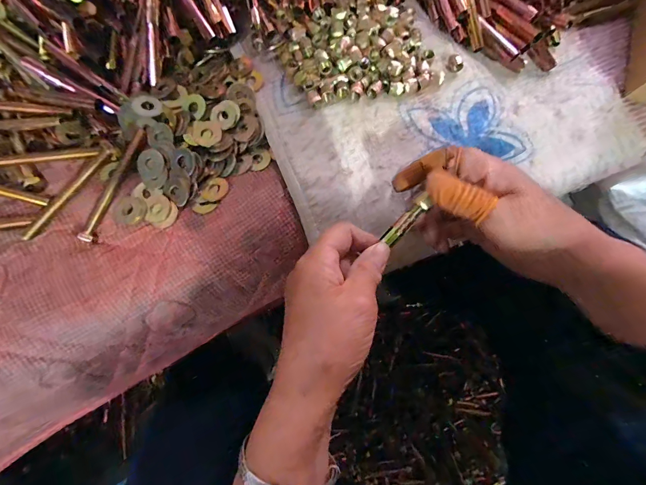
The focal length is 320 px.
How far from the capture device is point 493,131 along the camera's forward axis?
11.69 inches

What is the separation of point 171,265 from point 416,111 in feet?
0.846

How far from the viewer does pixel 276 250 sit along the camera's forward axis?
276 millimetres

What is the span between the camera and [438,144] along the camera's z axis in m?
0.292

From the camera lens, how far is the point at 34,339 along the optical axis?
0.253 m

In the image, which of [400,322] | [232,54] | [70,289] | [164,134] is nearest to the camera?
[70,289]

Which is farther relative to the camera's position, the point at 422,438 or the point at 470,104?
the point at 422,438

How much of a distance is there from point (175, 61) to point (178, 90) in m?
0.030

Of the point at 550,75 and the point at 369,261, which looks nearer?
the point at 369,261

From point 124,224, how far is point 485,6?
1.335 feet

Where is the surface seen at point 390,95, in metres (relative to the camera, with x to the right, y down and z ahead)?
(0.064, -0.139, 0.304)

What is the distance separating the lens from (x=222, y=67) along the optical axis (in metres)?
0.309

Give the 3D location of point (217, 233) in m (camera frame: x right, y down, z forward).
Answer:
(-0.089, -0.007, 0.270)

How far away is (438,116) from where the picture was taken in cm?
30.1

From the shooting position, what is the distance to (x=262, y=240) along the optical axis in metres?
0.273

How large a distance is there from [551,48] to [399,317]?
1.710 ft

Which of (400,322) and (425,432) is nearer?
(425,432)

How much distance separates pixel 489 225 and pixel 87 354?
325mm

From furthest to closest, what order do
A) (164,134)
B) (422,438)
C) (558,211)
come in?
(422,438) → (164,134) → (558,211)

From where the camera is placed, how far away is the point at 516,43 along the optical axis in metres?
0.314

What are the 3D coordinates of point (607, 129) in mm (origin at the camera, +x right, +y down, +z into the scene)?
(278, -110, 314)

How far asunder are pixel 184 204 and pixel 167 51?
14.5 centimetres

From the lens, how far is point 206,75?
0.998ft
